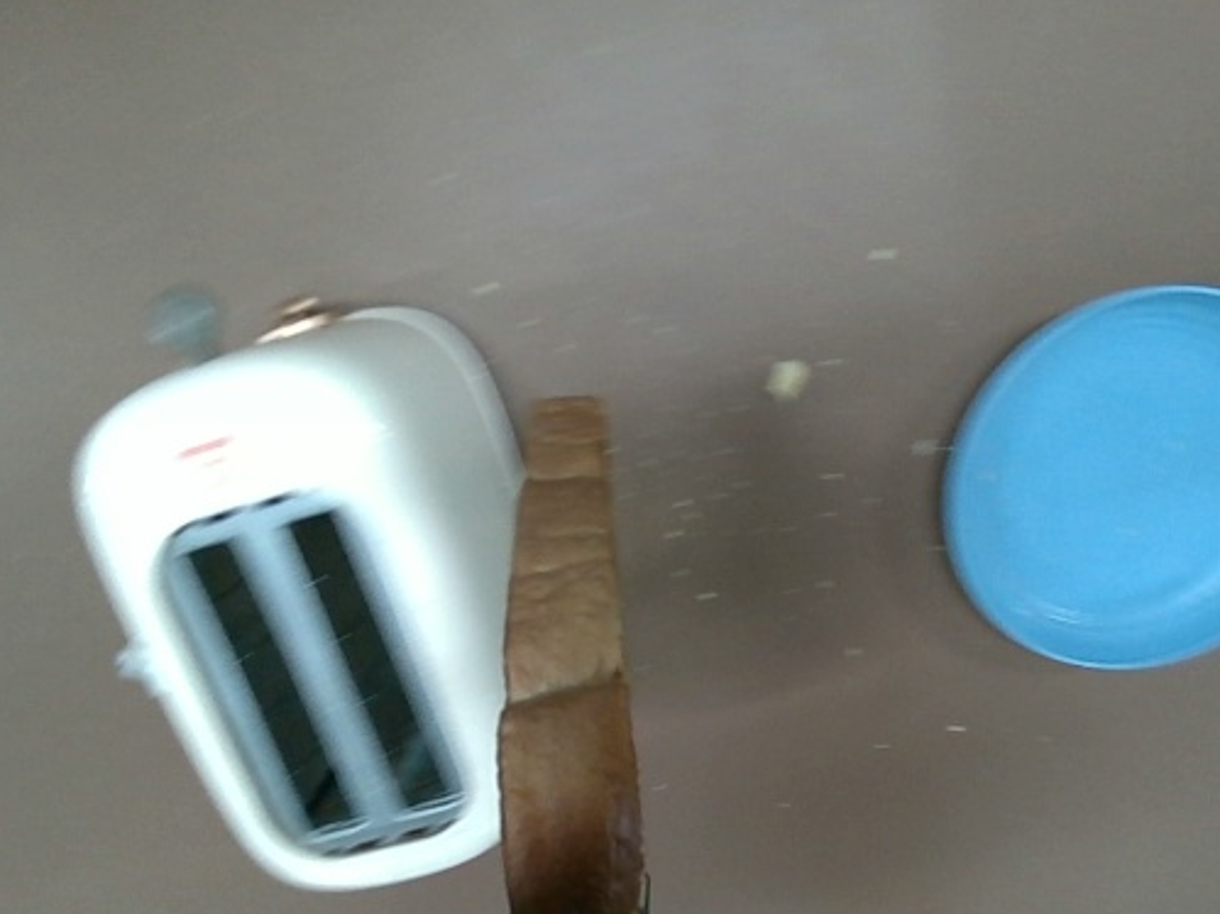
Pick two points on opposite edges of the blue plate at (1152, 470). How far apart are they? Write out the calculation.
True size ≈ 19.8 cm
Edges: (1149, 289), (1149, 665)
Size in pixels = 665 - 289 = 376 px
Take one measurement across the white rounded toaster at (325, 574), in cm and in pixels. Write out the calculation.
True size ≈ 21.7 cm
Edges: (257, 346), (415, 875)
Size in pixels = sqrt((415 - 257)^2 + (875 - 346)^2) = 552 px
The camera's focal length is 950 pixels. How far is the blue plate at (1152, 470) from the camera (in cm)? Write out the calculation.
Distance from the camera = focal length * true size / size in pixels = 950 * 19.8 / 376 = 50.0 cm
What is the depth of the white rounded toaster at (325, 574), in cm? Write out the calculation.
Distance from the camera = focal length * true size / size in pixels = 950 * 21.7 / 552 = 37.3 cm
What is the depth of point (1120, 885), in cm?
57.9
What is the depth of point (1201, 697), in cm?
53.7
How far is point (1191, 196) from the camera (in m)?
0.452
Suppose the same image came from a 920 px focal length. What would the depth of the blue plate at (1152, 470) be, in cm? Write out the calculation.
Distance from the camera = focal length * true size / size in pixels = 920 * 19.8 / 376 = 48.4 cm
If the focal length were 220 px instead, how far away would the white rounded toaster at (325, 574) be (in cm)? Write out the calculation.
Distance from the camera = focal length * true size / size in pixels = 220 * 21.7 / 552 = 8.6 cm
